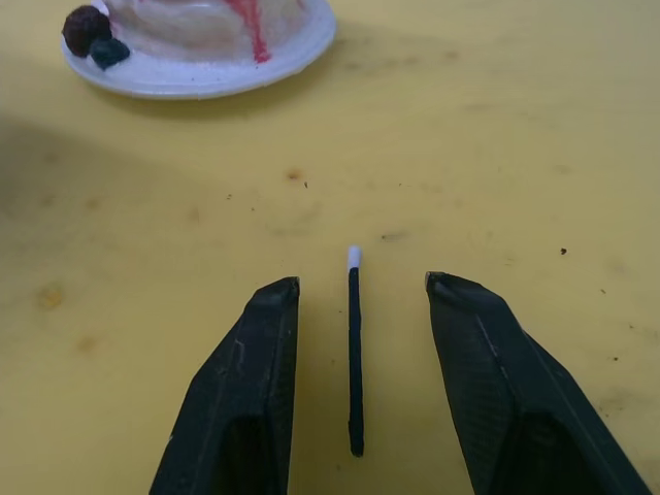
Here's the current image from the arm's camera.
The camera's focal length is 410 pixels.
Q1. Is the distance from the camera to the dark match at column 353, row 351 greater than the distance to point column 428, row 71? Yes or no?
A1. No.

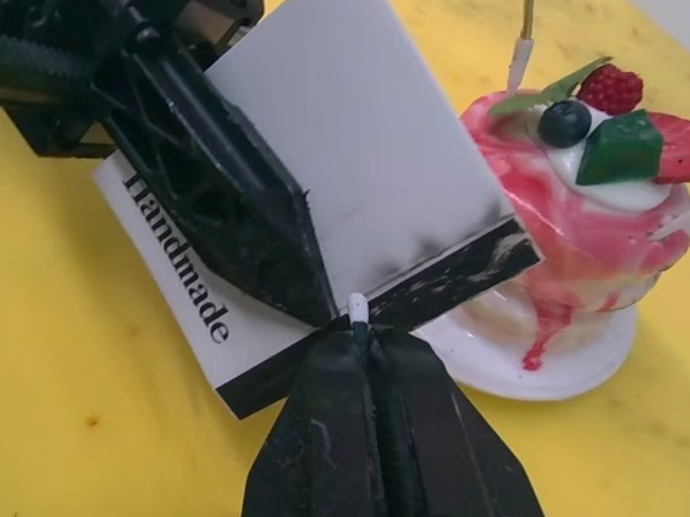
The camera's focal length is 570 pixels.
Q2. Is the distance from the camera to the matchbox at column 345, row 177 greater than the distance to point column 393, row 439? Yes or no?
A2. Yes.

